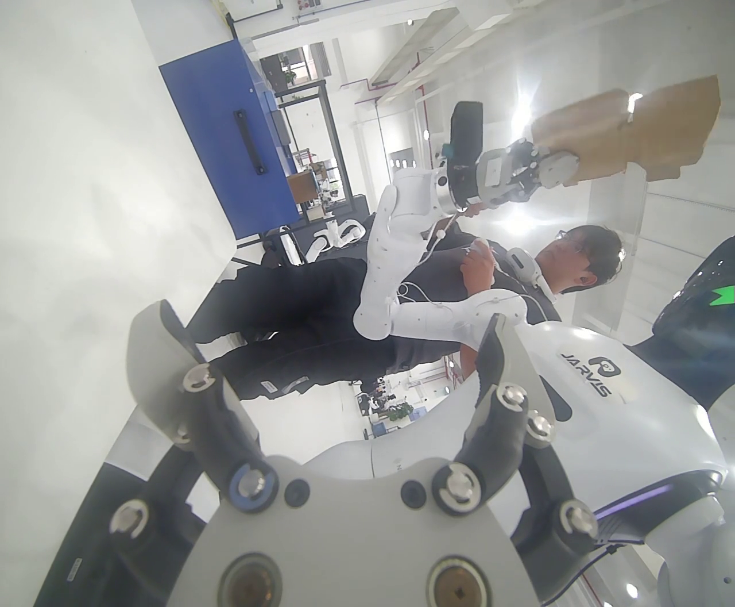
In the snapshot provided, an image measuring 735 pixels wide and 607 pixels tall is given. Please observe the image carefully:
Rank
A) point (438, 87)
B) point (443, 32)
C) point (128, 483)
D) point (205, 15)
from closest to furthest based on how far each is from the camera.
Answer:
point (128, 483) → point (205, 15) → point (443, 32) → point (438, 87)

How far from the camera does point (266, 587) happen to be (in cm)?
4.5

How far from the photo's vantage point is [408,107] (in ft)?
22.318

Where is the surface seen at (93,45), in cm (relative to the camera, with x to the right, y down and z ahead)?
(-33.8, -32.9, 30.2)

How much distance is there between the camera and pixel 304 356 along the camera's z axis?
841 mm

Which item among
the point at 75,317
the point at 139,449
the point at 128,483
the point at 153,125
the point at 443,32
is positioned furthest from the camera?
the point at 443,32

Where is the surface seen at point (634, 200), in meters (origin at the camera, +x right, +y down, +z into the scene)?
(3.844, -1.415, 3.537)

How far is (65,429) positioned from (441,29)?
25.931 feet

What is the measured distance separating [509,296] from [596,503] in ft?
1.234

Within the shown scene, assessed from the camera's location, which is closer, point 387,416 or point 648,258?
point 648,258

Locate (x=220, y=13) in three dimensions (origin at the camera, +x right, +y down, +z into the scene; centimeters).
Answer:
(-214.8, -451.6, 389.7)

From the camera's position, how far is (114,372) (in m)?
0.233

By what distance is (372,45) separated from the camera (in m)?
5.840

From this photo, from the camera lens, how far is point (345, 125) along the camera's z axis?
261.81 inches

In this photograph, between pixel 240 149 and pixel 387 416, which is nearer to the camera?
pixel 240 149

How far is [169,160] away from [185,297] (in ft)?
0.799

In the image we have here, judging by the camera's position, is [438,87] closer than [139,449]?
No

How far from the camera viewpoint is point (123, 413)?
0.750 feet

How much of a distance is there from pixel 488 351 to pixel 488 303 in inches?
20.54

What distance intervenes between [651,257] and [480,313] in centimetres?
486.2

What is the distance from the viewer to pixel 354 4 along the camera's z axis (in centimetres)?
423.1

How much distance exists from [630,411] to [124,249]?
58.6cm

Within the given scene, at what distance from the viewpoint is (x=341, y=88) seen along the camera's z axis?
638.6 centimetres
